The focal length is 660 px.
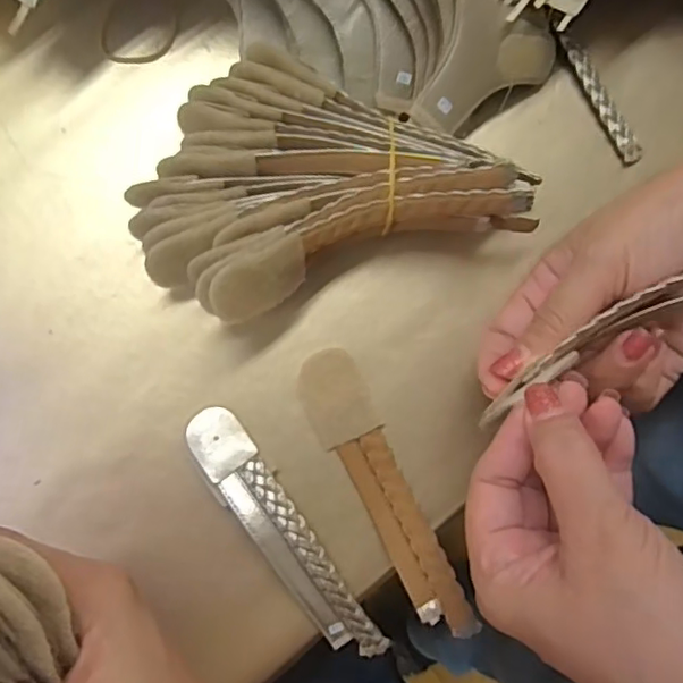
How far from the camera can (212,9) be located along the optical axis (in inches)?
13.23

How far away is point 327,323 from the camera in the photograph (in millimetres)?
346

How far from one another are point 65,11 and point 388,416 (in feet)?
0.863

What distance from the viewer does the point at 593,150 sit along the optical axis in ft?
1.182

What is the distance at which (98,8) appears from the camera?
33.3 cm

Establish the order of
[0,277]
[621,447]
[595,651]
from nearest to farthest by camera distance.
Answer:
[595,651] → [621,447] → [0,277]

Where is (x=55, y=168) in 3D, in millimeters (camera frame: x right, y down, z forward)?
(-143, -87, 331)

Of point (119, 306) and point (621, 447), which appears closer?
point (621, 447)

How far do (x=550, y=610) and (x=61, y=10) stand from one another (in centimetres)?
34.8

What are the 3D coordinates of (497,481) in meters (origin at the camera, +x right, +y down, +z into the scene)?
(0.060, 0.054, 0.254)

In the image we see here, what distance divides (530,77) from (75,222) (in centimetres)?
24.4

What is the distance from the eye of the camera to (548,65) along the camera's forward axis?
0.347m

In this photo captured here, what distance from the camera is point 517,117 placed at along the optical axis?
36.2 cm

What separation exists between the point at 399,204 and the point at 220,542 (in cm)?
18.8

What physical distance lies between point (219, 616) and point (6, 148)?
256 millimetres

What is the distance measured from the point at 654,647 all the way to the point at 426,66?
0.268 metres

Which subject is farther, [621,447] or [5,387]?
[5,387]

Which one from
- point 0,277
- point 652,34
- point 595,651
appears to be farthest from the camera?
point 652,34

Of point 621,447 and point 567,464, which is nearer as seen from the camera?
point 567,464

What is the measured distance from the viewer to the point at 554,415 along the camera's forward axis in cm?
23.9

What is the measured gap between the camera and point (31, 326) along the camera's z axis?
328 millimetres

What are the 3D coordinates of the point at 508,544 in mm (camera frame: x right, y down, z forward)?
(61, 74, 241)

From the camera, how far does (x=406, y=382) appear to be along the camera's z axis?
0.351 metres
